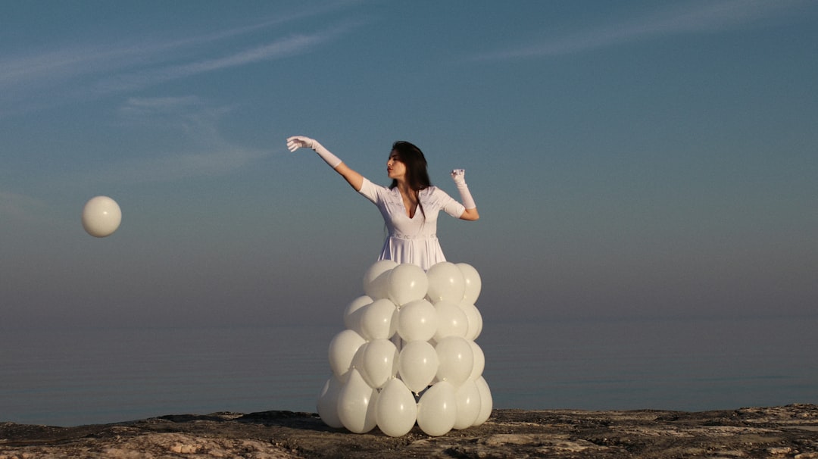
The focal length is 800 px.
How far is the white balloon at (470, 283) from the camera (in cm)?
707.8
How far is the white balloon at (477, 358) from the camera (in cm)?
680.9
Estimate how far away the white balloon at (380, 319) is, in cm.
637.9
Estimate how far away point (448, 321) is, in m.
6.60
